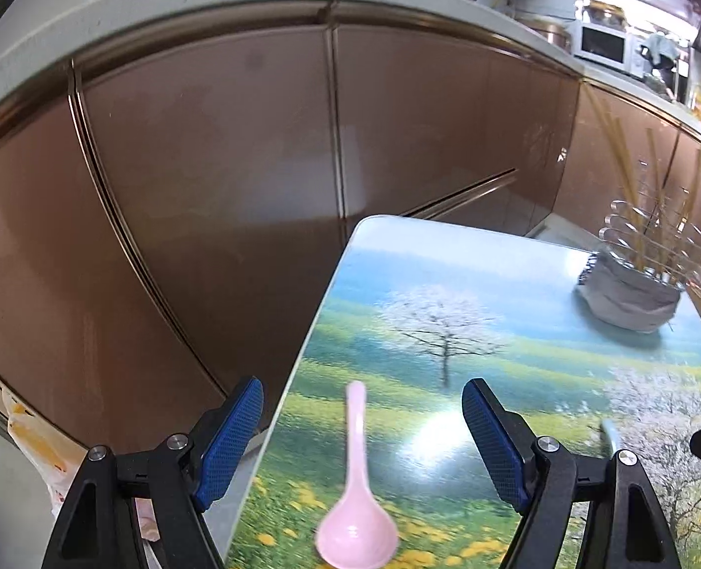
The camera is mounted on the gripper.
- What's the distance from my viewpoint to the table near (529,306), in inches? Tell me briefly.
- 11.5 inches from the camera.
- Is the surface at (178,301) further away from the camera than the surface at (289,60)? Answer yes or no.
- Yes.
- Can you tell how far the surface at (136,113) is from the camera, in inches? Tell me briefly.
- I'd say 7.2 inches.
- What distance separates the surface at (465,198) from the camera, in inches? Tell me briefly.
- Roughly 23.1 inches.
